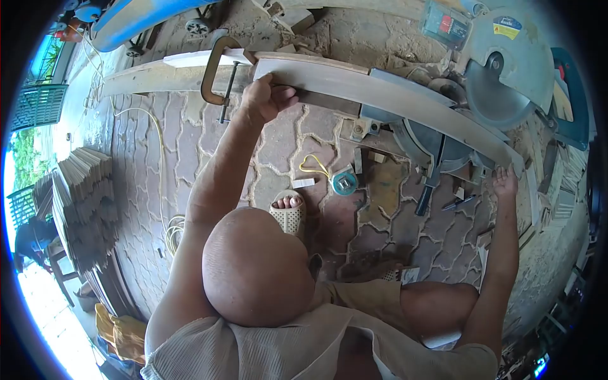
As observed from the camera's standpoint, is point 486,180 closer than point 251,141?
No

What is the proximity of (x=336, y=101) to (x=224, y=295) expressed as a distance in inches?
16.47

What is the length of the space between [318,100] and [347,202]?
30.2 centimetres

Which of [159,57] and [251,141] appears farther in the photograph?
[159,57]

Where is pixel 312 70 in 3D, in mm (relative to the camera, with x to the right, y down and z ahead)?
(17, -261, 385)

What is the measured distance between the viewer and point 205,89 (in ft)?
1.164

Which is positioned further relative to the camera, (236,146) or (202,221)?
(236,146)

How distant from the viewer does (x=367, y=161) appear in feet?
1.782

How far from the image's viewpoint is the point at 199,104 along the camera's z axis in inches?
22.45

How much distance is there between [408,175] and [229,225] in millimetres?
519

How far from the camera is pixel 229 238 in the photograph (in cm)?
17.6

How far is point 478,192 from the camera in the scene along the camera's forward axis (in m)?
0.493

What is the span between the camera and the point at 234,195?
0.340 meters

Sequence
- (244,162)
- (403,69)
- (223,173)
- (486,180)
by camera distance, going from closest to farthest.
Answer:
(223,173) → (244,162) → (403,69) → (486,180)

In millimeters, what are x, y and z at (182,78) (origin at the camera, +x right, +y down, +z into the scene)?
(-379, -333, 448)

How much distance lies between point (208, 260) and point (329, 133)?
46.2 cm

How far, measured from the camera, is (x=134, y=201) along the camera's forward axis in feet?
2.375

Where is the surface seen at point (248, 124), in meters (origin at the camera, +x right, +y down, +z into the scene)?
(-0.106, -0.115, 0.341)

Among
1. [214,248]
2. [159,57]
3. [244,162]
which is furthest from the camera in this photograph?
[159,57]

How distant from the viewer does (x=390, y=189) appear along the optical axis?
0.543m

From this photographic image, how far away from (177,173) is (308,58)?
611 millimetres

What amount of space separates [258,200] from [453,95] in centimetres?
65.1

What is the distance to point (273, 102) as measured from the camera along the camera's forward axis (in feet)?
1.314
